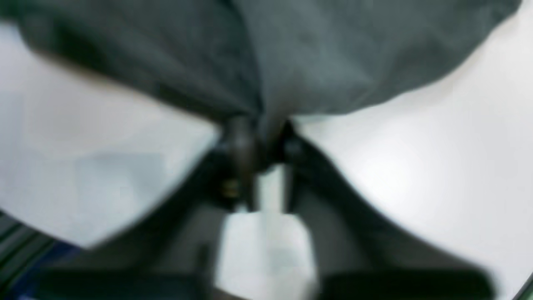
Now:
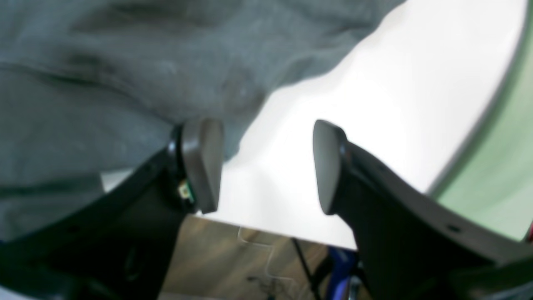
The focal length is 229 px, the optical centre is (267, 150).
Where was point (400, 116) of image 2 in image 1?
[527, 184]
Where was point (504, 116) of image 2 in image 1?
out of view
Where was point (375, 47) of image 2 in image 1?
[495, 88]
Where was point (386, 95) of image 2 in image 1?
[507, 154]
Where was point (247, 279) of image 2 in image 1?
out of view
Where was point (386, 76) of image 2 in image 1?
[509, 129]
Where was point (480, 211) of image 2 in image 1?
out of view
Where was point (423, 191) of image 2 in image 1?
out of view
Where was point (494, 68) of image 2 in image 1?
out of view
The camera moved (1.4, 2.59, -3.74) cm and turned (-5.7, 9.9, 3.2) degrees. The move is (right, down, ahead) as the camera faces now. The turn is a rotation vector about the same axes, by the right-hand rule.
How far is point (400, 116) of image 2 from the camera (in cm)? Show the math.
Match in image 1: (527, 184)
Lens distortion: too large to triangulate
Estimated depth: about 18.9 cm
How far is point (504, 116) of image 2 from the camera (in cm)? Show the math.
Match in image 1: out of view, so can't triangulate
Estimated depth: about 20.1 cm
